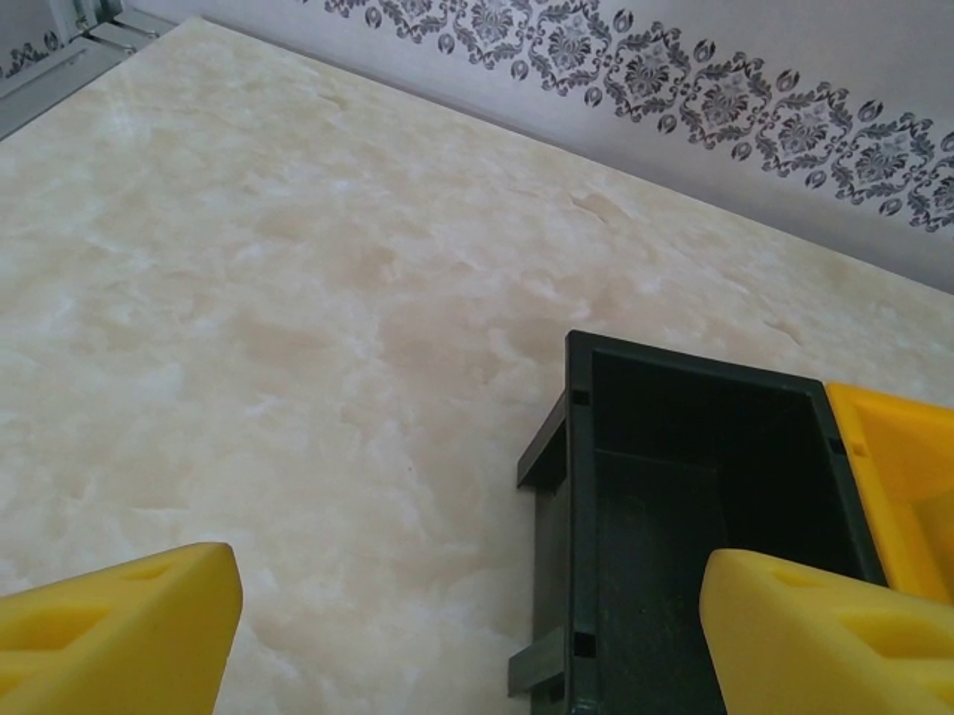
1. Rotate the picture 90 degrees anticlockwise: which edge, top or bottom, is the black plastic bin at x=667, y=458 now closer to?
top
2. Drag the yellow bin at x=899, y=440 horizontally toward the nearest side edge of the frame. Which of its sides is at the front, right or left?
right
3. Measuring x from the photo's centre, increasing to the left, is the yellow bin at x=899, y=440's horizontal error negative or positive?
negative
